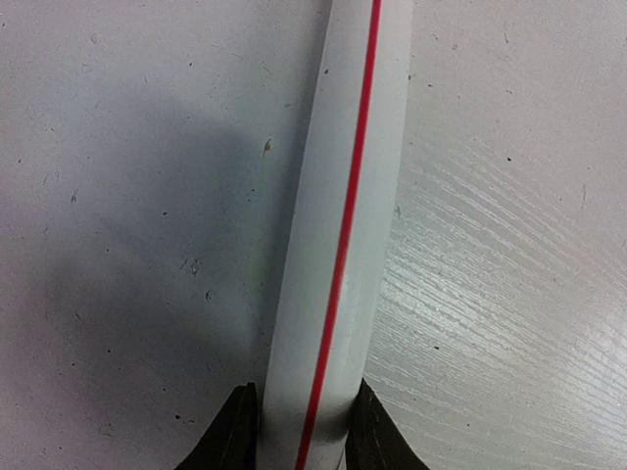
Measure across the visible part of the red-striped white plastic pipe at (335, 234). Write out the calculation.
Physical span ≈ 2.6 cm
Edges: (292, 227), (385, 243)
Span in the image = sqrt((385 - 292)^2 + (243 - 227)^2) = 94 px
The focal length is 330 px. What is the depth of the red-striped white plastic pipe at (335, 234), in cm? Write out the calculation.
Distance = focal length * physical span / span in the image = 330 * 2.6 / 94 = 9.1 cm
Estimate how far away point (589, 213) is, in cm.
9.3
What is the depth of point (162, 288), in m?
0.097
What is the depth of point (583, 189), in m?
0.094
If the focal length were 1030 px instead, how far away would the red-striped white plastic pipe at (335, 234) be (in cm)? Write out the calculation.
Distance = focal length * physical span / span in the image = 1030 * 2.6 / 94 = 28.5 cm
